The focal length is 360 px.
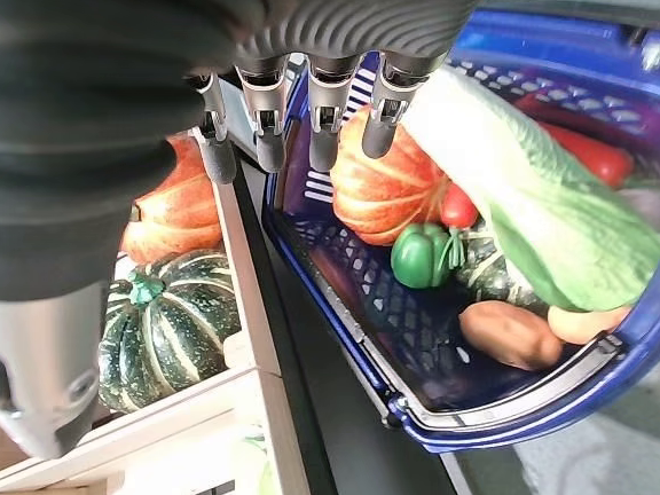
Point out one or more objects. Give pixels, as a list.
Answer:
- dark green striped squash [169,322]

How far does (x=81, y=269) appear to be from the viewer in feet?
0.196

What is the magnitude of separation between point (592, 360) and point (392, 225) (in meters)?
0.303

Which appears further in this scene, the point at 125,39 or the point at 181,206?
the point at 181,206

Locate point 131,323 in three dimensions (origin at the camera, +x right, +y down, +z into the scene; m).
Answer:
(-0.231, 0.089, 0.404)

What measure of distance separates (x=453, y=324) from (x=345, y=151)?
10.62 inches

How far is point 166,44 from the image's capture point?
0.164 feet

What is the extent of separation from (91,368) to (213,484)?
51.1 centimetres

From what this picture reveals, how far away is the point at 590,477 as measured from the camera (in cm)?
58.4

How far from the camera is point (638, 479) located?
548 millimetres

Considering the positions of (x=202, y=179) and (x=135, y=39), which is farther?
(x=202, y=179)

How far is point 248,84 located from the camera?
12.4cm

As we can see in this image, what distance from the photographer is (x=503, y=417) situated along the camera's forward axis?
286 millimetres

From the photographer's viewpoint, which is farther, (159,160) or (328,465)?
(328,465)

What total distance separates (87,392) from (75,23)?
0.067 metres

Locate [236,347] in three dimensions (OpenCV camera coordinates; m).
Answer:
(-0.097, 0.104, 0.369)

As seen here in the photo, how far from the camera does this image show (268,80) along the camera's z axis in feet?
0.403

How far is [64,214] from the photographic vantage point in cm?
5.2
